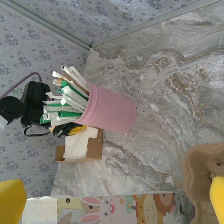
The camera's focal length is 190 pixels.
The sideways correction needed to align the end effector with the brown pulp carrier at 216,166 is 0.175 m right.
From where the picture was taken, the brown pulp carrier at 216,166 is about 0.326 m away.
